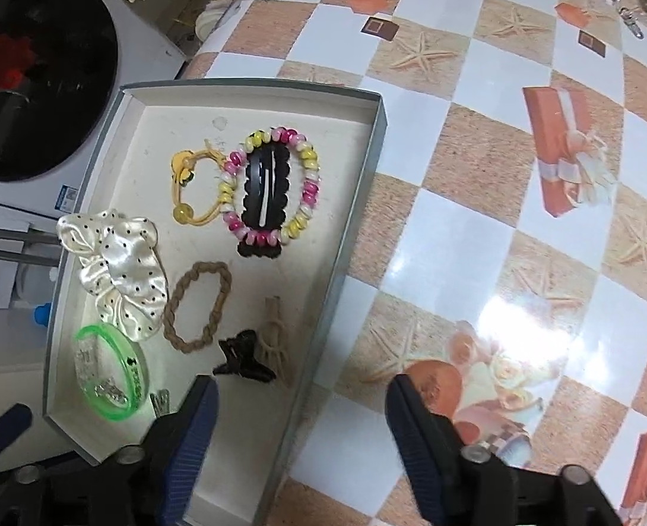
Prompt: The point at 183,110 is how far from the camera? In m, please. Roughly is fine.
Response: 0.26 m

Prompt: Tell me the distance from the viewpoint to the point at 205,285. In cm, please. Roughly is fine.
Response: 23 cm

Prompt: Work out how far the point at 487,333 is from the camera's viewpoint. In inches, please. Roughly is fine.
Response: 8 in

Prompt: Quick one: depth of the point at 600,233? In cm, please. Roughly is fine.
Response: 18 cm

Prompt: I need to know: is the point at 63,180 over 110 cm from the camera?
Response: no

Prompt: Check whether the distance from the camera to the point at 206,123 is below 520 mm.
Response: yes

